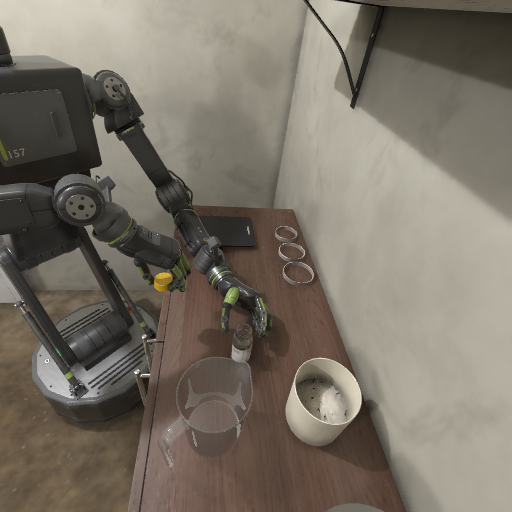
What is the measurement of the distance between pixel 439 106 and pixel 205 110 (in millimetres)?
1021

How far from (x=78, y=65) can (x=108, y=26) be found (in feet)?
0.600

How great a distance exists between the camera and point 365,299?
64.4 cm

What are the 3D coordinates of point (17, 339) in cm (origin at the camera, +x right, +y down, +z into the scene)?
(-123.6, 43.3, 155.3)

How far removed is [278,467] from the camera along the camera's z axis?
526 millimetres

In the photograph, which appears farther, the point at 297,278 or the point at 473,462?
the point at 297,278

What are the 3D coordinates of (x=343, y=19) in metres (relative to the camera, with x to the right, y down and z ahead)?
(0.227, -0.613, 0.776)

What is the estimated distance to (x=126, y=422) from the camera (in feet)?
4.320

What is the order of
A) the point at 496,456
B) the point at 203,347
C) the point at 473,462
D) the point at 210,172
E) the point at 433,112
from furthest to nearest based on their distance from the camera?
the point at 210,172, the point at 203,347, the point at 433,112, the point at 473,462, the point at 496,456

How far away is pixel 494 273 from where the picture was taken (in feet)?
1.163

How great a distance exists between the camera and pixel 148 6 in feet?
3.355

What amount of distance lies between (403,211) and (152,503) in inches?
24.79

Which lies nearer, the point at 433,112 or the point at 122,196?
the point at 433,112

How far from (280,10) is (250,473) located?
1369mm

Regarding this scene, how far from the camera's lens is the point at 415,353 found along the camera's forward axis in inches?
19.16

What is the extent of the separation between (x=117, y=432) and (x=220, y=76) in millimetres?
1536

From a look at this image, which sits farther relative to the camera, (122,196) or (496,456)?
(122,196)

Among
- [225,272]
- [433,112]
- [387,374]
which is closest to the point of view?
[433,112]

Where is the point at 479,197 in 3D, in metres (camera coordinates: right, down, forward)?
(0.280, -0.073, 0.376)

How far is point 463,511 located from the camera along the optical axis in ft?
1.284

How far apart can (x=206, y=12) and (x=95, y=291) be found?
156.7 cm

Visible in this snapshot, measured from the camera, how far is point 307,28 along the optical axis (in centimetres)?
107.1

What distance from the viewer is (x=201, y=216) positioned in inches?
41.76
